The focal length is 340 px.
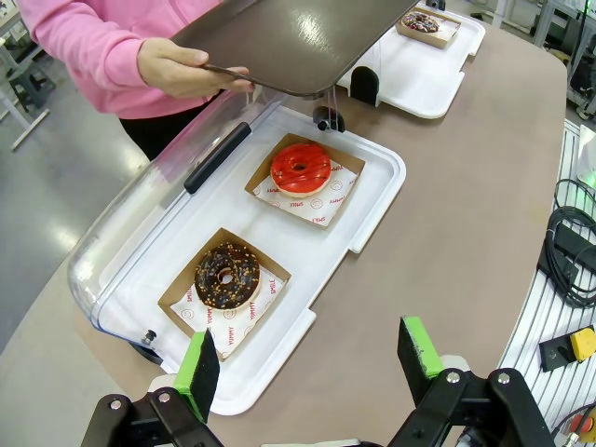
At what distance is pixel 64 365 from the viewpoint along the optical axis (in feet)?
4.21

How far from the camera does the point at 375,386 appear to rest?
15.25 inches

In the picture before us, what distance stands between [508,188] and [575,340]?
33.1 centimetres

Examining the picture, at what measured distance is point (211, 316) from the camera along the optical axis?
1.432ft

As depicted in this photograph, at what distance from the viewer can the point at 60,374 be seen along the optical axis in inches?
49.59

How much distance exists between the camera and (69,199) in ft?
5.88

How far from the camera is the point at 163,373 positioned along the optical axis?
0.42m

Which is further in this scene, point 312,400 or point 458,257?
point 458,257

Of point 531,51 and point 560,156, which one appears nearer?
point 560,156

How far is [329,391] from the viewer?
390 millimetres

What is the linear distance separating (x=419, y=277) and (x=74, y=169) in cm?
227.2

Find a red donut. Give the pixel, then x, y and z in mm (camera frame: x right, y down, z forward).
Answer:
(300, 168), at (4, -92, 511)

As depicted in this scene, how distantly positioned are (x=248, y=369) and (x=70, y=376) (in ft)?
4.75

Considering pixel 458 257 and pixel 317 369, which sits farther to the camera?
pixel 458 257

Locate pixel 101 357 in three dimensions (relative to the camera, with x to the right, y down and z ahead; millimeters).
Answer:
(-305, 202, 437)

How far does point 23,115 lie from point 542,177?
12.362 feet

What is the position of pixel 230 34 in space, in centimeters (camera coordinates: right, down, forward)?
(-9.4, -27.1, 41.4)

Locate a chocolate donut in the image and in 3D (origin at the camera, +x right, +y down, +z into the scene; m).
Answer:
[228, 274], at (-0.093, 0.062, 0.444)

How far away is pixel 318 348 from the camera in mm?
417
